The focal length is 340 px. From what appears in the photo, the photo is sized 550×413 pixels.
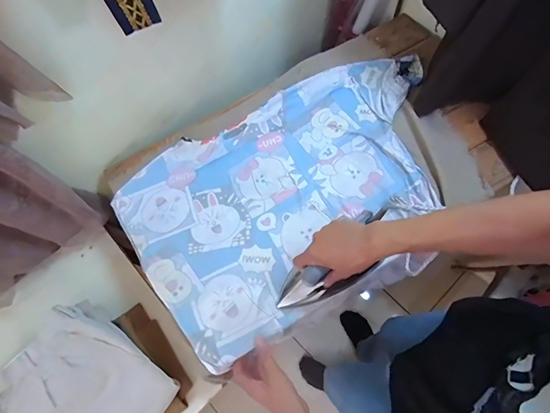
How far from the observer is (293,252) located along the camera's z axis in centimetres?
63.7

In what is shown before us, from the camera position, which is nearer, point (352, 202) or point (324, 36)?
point (352, 202)

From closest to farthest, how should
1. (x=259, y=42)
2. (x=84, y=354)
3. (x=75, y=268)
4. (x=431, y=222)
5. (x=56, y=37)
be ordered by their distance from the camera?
(x=431, y=222), (x=56, y=37), (x=84, y=354), (x=75, y=268), (x=259, y=42)

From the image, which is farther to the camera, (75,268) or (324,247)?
(75,268)

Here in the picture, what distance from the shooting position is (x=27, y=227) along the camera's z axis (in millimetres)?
647

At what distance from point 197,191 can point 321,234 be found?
299 millimetres

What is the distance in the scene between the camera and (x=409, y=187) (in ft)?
2.153

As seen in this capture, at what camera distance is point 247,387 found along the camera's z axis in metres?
0.571

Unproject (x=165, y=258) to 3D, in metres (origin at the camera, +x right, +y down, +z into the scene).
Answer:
(-0.210, 0.099, 0.646)

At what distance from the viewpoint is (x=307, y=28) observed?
917 millimetres

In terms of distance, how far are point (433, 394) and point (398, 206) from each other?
0.320 m

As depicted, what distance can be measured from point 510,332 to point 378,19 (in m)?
0.755

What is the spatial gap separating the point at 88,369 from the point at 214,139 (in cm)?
50.7

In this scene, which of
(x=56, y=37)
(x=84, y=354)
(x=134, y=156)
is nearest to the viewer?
(x=56, y=37)

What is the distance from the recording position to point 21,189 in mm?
582

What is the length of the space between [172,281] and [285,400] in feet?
0.933

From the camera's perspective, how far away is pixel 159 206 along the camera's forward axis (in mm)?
691

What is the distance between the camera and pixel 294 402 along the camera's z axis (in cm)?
50.7

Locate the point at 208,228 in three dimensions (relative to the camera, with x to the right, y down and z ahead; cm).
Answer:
(-13.1, 4.3, 66.7)

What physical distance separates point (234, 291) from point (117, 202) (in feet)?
1.039

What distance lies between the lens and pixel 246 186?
2.263ft

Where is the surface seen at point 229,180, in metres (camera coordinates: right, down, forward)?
(-0.093, -0.055, 0.700)

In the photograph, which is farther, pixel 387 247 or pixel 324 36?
pixel 324 36
